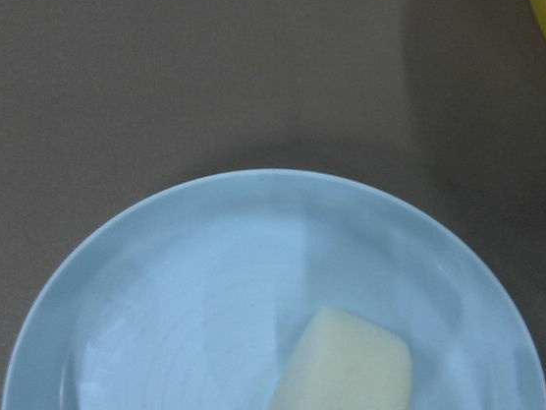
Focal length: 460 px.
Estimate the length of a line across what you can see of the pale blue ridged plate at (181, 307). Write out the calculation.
Real size ≈ 15.1 cm
Opposite edges: (42, 290), (503, 290)
Size in the image = 503 − 42 = 461 px
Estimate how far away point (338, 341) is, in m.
0.155
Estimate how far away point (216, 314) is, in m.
0.170
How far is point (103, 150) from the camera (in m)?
0.171
